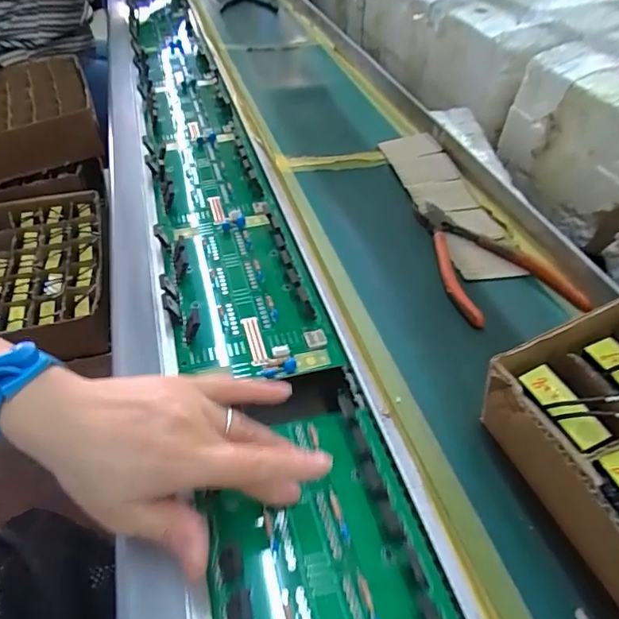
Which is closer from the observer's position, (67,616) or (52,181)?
(67,616)

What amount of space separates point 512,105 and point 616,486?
50.3 cm

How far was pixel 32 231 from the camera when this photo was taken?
0.61 meters

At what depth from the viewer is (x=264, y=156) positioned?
553 millimetres

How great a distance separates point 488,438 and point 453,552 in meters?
0.08

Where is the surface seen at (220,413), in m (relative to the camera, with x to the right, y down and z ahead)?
(-0.052, 0.059, 0.267)

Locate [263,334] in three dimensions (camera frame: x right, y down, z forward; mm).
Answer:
(-39, 20, 379)

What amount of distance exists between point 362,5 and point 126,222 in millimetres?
739

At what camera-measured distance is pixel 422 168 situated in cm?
53.6

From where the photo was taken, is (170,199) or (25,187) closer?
(170,199)

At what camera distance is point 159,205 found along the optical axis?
1.691ft

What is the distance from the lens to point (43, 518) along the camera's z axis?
34.5 centimetres

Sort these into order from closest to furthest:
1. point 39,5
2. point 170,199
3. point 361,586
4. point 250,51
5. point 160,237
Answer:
point 361,586 < point 160,237 < point 170,199 < point 250,51 < point 39,5

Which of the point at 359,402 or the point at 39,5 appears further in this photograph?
the point at 39,5

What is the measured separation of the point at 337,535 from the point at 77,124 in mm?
642

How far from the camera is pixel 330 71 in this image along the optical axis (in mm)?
737

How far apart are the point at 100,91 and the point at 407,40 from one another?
0.81m

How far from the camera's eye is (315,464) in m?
0.26

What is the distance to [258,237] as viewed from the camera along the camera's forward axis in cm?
46.8

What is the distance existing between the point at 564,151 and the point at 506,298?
0.795ft

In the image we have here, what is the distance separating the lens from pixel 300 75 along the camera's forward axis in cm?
73.3

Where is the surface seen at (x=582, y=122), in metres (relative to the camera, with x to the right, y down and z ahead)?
(0.270, -0.191, 0.531)

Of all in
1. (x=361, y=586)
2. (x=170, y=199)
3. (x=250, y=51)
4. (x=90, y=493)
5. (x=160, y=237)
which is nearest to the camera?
(x=90, y=493)
